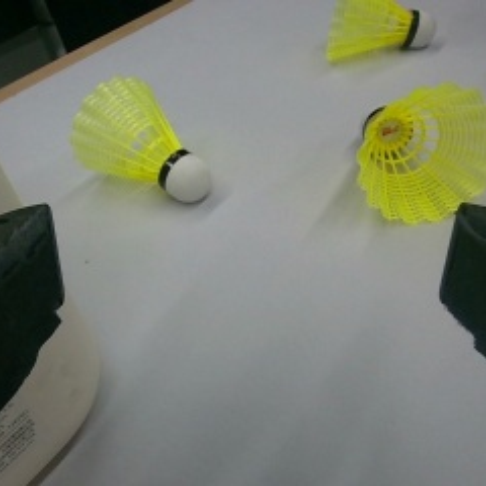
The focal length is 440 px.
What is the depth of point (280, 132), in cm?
30.2
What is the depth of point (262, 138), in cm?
30.0
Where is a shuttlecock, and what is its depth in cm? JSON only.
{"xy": [126, 144], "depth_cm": 26.2}
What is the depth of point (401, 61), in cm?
35.2
